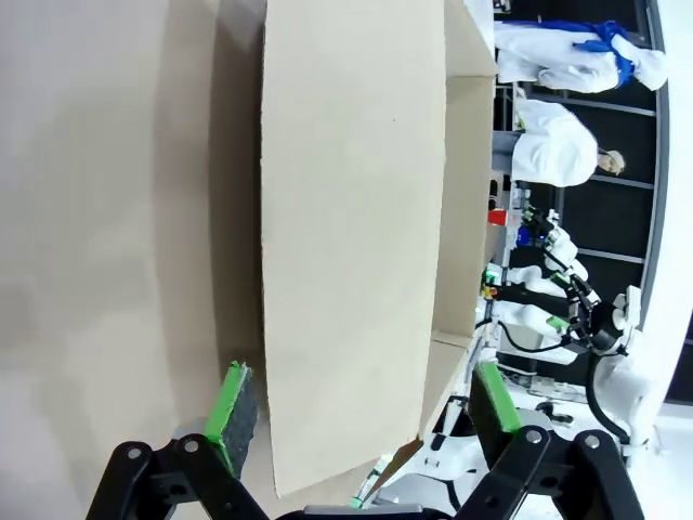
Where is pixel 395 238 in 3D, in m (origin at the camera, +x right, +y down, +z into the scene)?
(0.030, -0.016, 0.237)

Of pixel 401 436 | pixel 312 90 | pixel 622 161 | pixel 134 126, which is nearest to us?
pixel 134 126

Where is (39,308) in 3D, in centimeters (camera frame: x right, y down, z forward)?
(-12.4, 1.7, 12.4)

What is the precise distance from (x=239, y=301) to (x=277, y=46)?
15.1 centimetres

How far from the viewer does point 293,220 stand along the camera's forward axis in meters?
0.196

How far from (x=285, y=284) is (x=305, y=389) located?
0.067m

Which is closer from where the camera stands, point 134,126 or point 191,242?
point 134,126

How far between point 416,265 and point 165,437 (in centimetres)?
18.7

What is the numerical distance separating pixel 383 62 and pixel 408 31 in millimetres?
33

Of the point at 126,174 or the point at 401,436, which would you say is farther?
the point at 401,436

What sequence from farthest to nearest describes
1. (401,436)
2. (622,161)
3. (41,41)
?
(622,161), (401,436), (41,41)

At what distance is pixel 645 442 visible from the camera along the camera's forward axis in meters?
0.580

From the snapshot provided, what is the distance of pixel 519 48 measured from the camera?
4.829 ft

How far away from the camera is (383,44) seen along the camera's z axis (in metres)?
0.205

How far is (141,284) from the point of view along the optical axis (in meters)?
0.172

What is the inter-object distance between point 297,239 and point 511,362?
4.940 m

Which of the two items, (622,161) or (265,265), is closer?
(265,265)

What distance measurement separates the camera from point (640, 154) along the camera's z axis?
3.400 m

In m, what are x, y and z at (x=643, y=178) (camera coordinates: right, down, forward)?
(3.354, -0.987, 3.447)

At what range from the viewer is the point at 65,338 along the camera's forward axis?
13.6 centimetres

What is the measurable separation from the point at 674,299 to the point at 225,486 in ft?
16.680

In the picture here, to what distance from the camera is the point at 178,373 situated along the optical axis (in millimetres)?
199

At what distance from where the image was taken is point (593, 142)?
2445 mm
